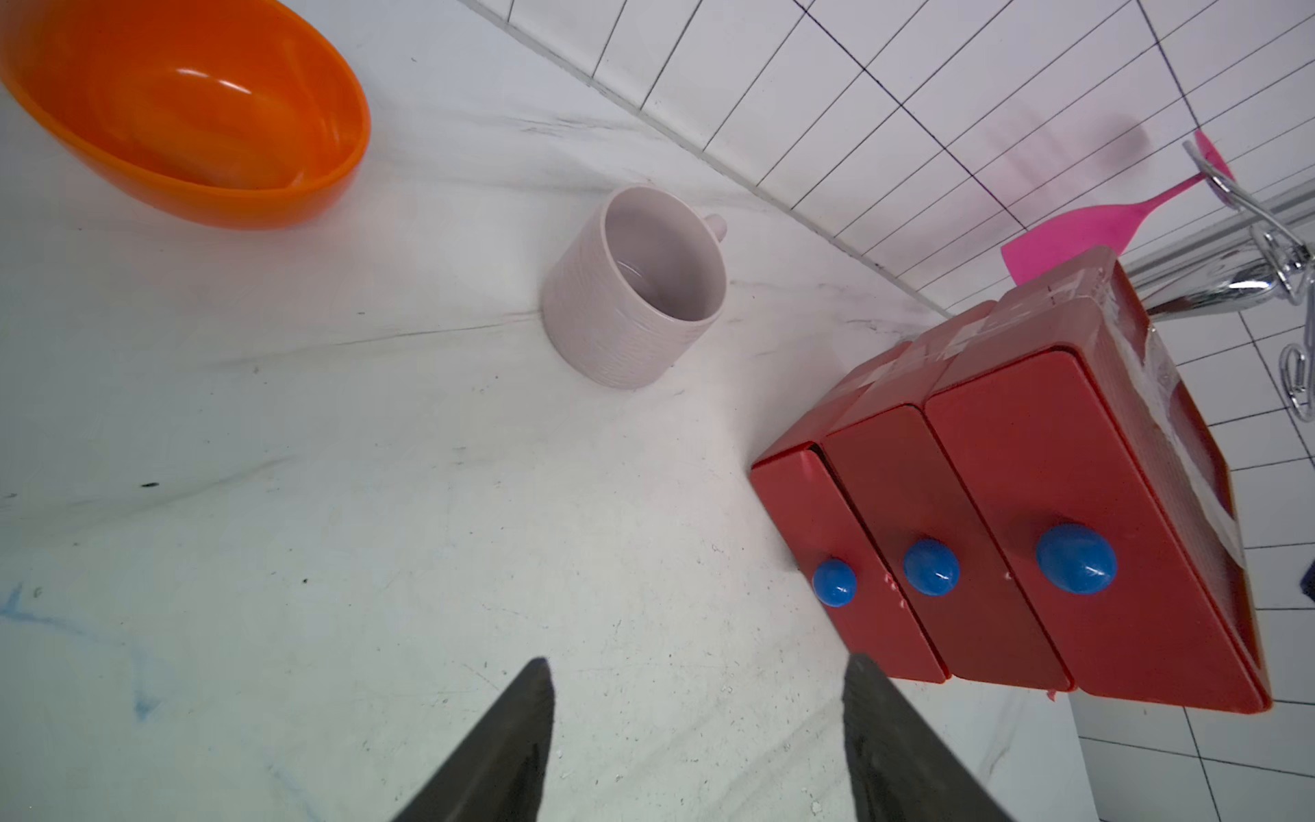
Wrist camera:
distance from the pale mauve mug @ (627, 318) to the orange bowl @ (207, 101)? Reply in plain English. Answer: 231mm or so.
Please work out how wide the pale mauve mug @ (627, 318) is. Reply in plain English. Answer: Approximately 87mm.
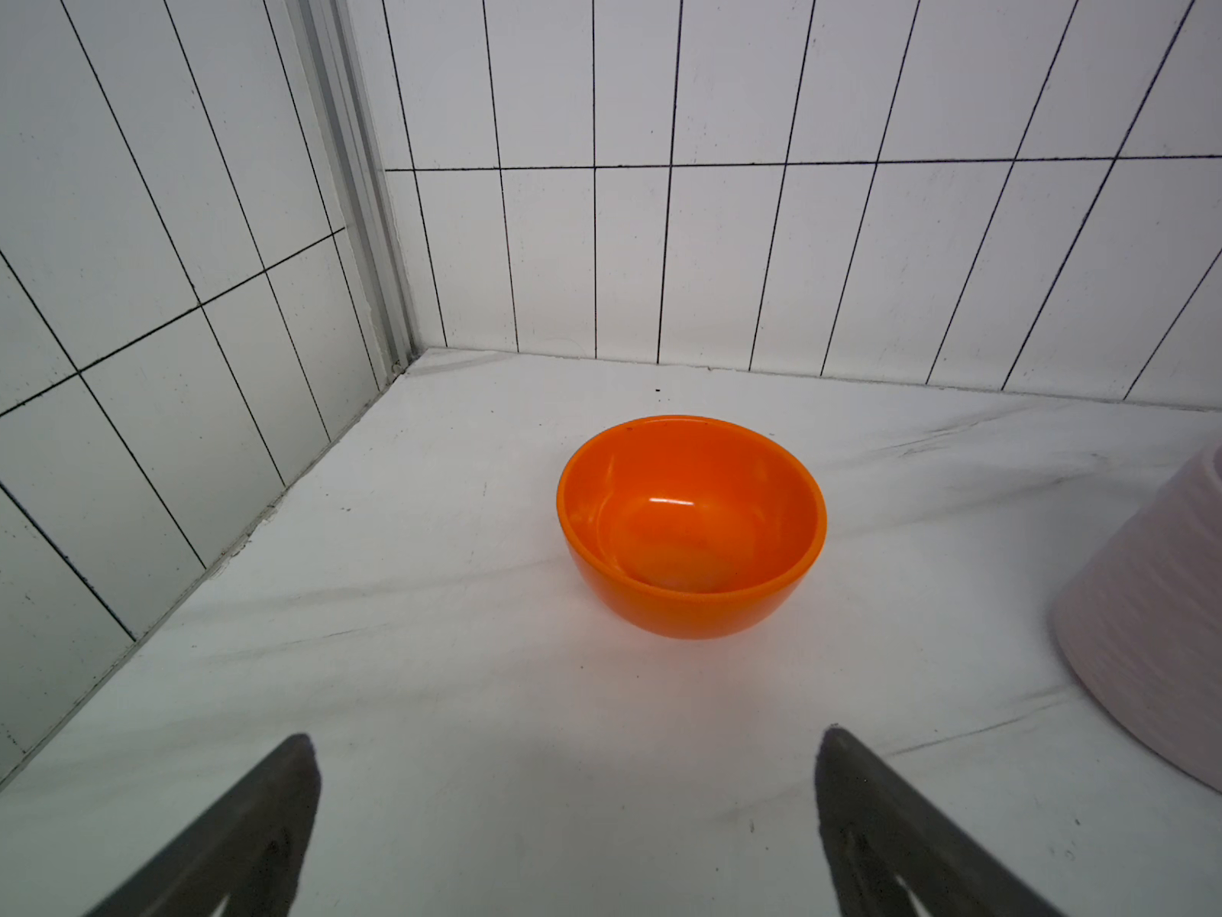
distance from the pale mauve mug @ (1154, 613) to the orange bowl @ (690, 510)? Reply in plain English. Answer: 164mm or so.
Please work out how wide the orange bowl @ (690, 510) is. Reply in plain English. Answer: Approximately 109mm.
